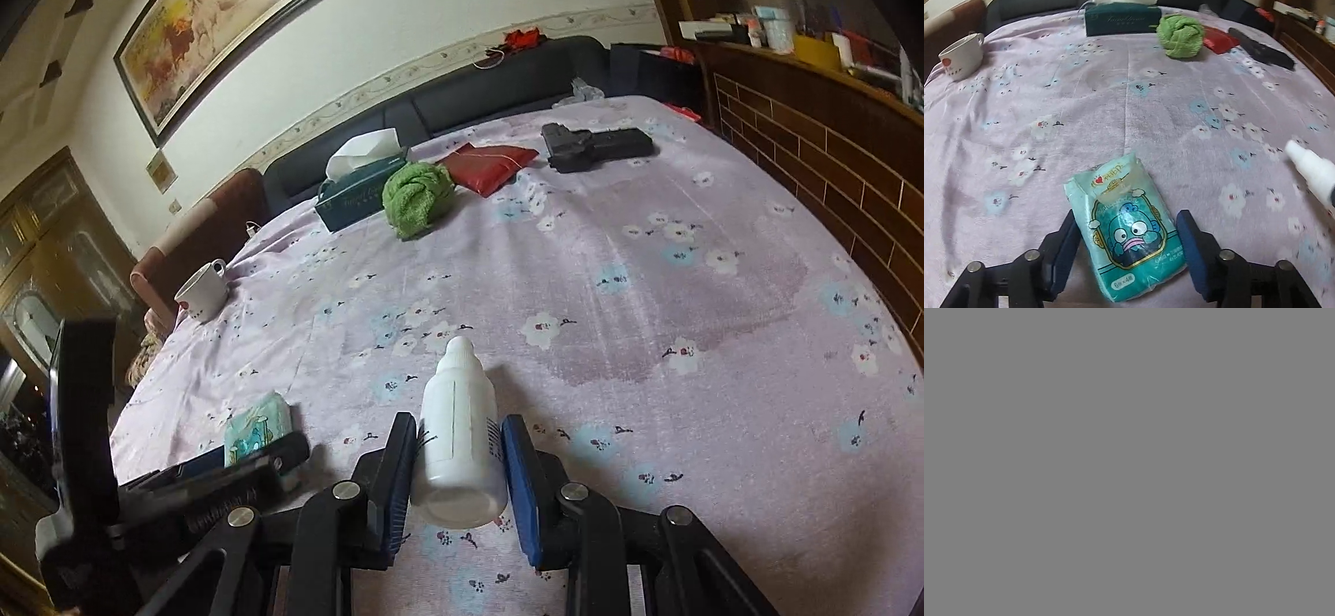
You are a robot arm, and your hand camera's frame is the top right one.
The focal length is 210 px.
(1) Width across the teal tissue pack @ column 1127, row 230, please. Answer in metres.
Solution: 0.049 m
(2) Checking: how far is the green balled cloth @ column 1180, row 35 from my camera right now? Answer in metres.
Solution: 0.244 m
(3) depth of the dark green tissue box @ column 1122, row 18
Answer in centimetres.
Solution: 31.2 cm
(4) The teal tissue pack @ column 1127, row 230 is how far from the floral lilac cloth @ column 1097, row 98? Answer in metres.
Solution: 0.145 m
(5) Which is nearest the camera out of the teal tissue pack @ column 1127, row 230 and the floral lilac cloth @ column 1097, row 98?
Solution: The teal tissue pack
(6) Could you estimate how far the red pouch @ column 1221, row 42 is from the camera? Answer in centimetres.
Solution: 30.5 cm
